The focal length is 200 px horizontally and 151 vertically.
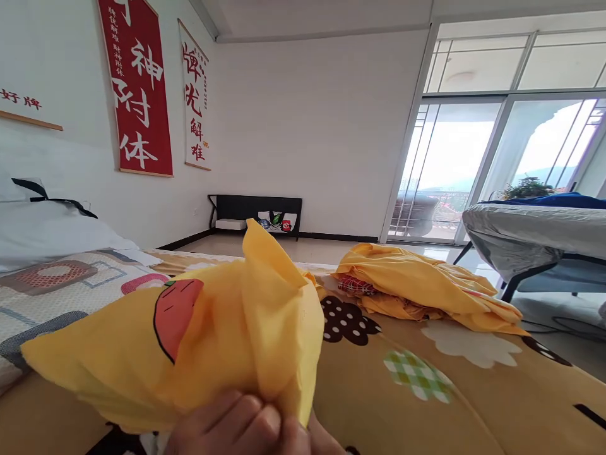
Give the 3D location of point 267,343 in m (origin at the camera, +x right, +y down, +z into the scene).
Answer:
(-0.031, 0.131, 0.165)

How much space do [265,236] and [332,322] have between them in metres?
0.48

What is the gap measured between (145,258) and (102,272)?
0.30 metres

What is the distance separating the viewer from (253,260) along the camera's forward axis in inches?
8.23

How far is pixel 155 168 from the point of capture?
142.6 cm

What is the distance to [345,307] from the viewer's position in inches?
24.62

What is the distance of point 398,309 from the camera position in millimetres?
596

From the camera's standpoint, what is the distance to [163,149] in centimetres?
145.8

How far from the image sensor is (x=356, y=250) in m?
0.82

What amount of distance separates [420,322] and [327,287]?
11.23 inches

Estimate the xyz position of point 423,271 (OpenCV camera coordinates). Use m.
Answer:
(0.302, 0.151, 0.557)

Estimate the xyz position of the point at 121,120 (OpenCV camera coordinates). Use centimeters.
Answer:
(-115.3, -90.4, 108.3)

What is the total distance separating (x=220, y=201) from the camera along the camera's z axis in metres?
2.47

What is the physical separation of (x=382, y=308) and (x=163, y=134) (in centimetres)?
203.9

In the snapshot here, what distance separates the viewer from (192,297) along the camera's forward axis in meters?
0.18

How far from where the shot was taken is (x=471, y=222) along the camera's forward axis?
147.1cm
